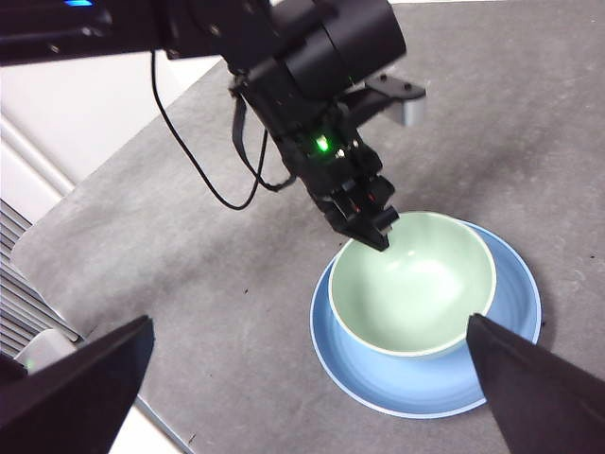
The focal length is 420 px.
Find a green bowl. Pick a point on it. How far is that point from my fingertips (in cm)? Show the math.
Where the fingertips would meet: at (313, 328), depth ~ 12.3 cm
Green bowl: at (404, 298), depth ~ 40.5 cm
Ahead = object depth - fingertip depth = 40.5 - 12.3 = 28.2 cm
Right of the fingertips ~ 8.8 cm
Down from the fingertips ~ 3.9 cm
Total distance = sqrt(ahead**2 + right**2 + down**2) = sqrt(28.2**2 + 8.8**2 + 3.9**2) = 29.8 cm
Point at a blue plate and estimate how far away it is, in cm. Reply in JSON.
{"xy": [438, 387], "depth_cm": 35.3}
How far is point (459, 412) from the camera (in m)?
0.319
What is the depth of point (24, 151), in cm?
129.0
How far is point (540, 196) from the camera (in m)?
0.439
